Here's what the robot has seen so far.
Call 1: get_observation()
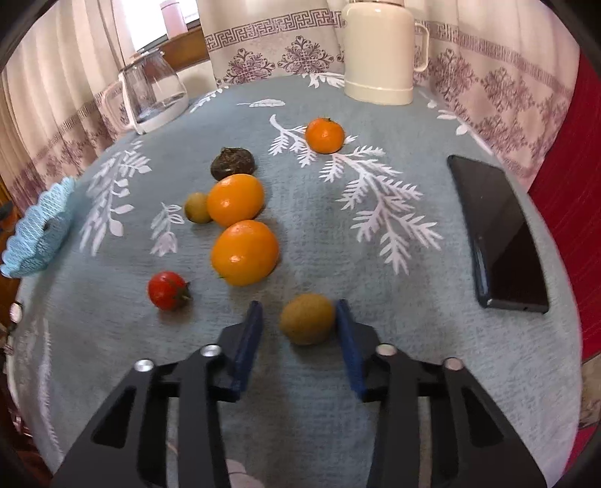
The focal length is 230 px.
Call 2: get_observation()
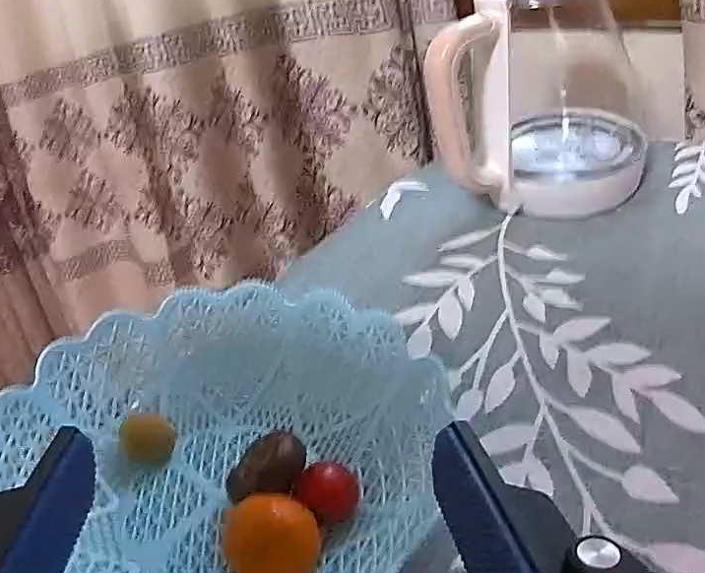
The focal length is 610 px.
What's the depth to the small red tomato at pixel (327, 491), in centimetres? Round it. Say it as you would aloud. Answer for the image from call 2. Twenty-five centimetres
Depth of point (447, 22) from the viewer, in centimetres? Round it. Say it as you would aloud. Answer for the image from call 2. Sixty-five centimetres
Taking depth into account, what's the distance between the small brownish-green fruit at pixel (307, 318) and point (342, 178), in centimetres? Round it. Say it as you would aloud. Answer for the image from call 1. Thirteen centimetres
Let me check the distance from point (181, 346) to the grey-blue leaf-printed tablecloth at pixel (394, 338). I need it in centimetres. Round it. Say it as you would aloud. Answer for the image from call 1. Twelve centimetres
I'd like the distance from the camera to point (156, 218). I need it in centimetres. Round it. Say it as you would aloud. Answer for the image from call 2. One hundred six centimetres
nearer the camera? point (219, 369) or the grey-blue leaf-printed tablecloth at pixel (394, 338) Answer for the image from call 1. Point (219, 369)
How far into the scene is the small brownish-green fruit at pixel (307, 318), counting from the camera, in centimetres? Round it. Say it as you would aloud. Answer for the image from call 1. Eleven centimetres
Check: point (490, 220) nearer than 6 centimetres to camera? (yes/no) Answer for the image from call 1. No
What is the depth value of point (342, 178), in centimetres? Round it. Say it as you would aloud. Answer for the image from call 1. Nineteen centimetres
